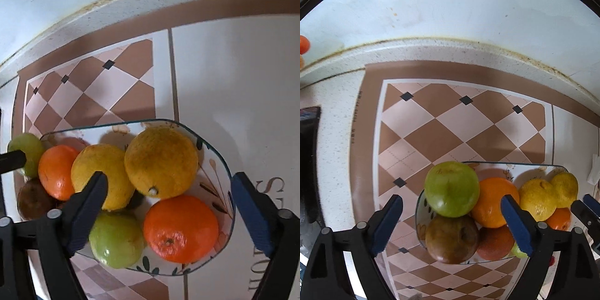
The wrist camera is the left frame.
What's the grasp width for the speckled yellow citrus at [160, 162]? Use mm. 55 mm.
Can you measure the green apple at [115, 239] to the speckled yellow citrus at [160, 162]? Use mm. 88 mm.
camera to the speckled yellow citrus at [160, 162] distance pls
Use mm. 128 mm.
